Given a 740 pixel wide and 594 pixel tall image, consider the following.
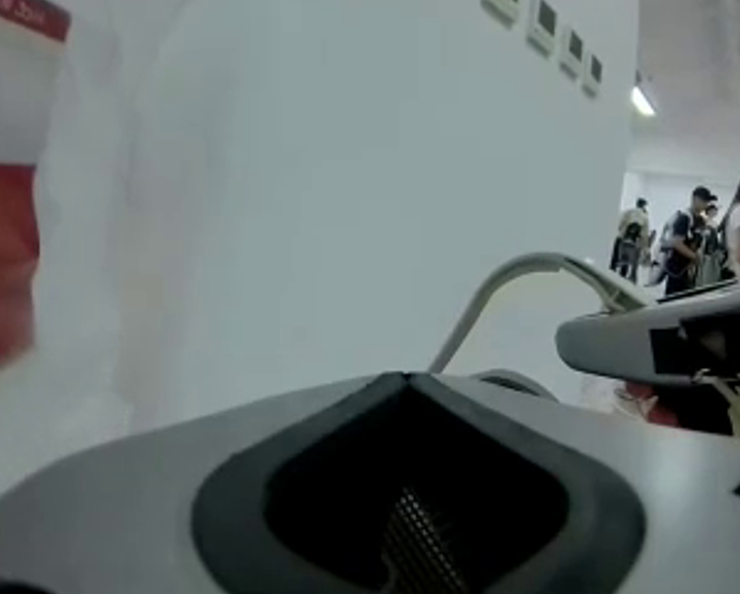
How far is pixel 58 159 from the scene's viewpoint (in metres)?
0.22

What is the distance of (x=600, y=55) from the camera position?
2.188ft

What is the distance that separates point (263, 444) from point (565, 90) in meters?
0.79

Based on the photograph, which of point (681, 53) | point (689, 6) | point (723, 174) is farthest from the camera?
point (723, 174)

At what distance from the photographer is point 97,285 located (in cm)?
27.1

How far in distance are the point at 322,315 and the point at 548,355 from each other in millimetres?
695

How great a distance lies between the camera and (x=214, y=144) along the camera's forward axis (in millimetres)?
285

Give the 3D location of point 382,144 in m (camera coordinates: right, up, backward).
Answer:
(0.012, 0.167, -0.388)

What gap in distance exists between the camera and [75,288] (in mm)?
261

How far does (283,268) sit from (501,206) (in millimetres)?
375

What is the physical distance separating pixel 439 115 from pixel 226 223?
29.0cm

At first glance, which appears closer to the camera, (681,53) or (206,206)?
(206,206)

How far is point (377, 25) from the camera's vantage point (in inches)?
12.87

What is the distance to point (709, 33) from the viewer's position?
2351 mm

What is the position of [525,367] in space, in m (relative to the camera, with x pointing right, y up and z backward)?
(0.344, -0.169, -0.819)

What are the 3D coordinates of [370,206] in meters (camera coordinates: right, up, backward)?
(-0.001, 0.099, -0.408)

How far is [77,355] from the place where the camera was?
0.28 metres

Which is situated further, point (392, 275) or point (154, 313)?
point (392, 275)

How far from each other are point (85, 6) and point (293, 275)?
0.30 m

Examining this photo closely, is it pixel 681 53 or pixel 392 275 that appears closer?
pixel 392 275

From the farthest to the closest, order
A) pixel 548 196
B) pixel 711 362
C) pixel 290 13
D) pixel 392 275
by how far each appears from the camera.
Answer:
pixel 548 196 → pixel 392 275 → pixel 290 13 → pixel 711 362

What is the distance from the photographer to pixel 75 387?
0.28 meters

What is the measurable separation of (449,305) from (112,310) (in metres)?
0.43
